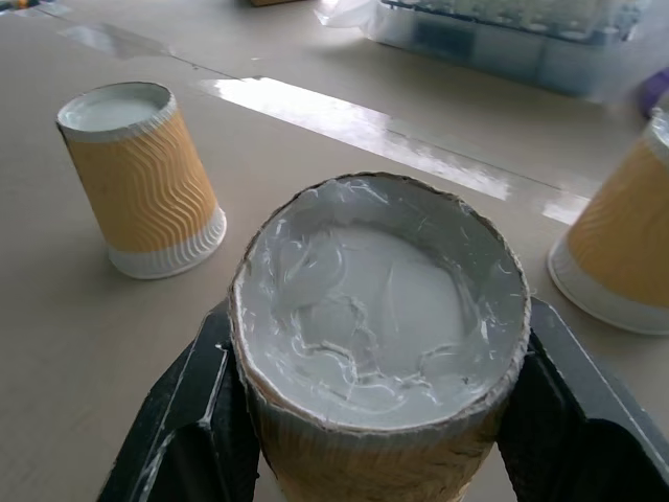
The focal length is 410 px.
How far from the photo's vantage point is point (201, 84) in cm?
39.1

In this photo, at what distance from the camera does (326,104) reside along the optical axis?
0.352 m

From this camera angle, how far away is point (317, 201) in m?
0.082

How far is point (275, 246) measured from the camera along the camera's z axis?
7.8 cm

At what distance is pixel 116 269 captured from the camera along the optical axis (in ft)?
0.768

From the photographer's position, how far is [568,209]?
9.68 inches

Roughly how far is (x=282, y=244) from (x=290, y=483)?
4.6cm

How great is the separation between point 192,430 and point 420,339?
39 mm

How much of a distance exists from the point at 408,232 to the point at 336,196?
0.016m

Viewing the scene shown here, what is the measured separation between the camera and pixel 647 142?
162mm

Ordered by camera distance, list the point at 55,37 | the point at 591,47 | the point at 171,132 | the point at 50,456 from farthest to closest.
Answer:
the point at 55,37, the point at 591,47, the point at 171,132, the point at 50,456

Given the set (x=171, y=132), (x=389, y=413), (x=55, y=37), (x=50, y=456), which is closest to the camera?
(x=389, y=413)

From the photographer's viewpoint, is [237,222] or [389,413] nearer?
[389,413]

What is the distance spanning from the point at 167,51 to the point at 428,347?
490 millimetres

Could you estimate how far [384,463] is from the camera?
0.205 feet

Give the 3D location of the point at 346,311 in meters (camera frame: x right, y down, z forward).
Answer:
(0.003, 0.011, 0.074)

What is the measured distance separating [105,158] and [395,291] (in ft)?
0.564

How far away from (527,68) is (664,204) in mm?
263

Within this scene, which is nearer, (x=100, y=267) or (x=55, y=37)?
(x=100, y=267)

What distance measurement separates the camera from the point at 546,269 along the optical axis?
0.710 ft

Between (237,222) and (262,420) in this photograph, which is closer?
(262,420)

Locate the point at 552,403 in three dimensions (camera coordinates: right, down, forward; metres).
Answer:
(0.035, 0.024, 0.063)

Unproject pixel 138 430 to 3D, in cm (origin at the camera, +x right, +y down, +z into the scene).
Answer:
(-2.8, 2.7, 6.1)
